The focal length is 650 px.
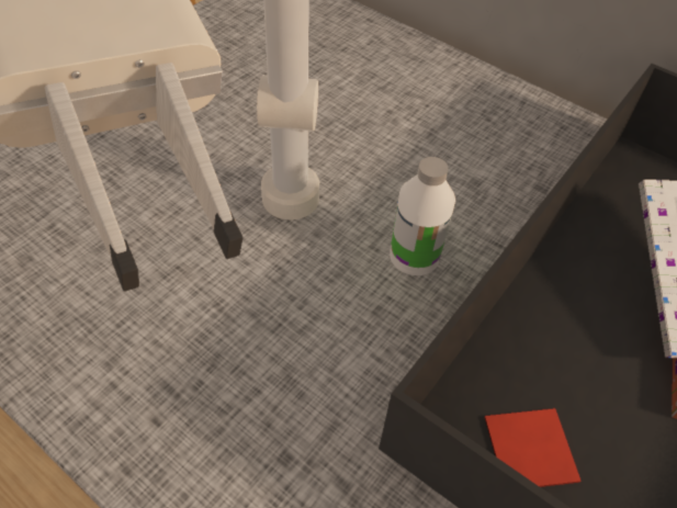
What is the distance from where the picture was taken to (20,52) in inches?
13.29

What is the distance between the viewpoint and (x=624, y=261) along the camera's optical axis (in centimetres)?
79.4

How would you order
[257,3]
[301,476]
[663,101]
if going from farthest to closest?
[257,3]
[663,101]
[301,476]

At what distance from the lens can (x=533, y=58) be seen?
1.010 m

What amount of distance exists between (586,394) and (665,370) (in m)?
0.098

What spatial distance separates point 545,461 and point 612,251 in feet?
0.980

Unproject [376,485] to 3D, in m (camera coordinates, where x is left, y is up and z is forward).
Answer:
(-0.036, -0.218, 0.617)

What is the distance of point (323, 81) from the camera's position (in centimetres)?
99.2

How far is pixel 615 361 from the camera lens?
707mm

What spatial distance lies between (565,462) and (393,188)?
0.395 m

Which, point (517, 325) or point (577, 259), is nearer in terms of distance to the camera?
point (517, 325)

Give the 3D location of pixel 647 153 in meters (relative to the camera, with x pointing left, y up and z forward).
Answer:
(-0.435, 0.142, 0.917)

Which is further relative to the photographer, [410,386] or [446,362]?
[446,362]

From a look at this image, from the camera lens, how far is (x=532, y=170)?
0.890 metres

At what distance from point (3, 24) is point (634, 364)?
0.659m

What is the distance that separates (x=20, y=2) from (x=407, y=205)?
1.409 feet

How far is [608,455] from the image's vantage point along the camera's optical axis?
641 mm

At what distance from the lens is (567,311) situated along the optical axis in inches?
29.35

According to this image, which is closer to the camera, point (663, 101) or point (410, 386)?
point (410, 386)

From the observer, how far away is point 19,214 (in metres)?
0.805

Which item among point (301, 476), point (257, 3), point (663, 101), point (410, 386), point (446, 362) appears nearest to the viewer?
point (410, 386)

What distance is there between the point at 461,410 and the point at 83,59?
19.20 inches

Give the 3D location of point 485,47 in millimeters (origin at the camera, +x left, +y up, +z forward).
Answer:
(-237, 333, 1053)
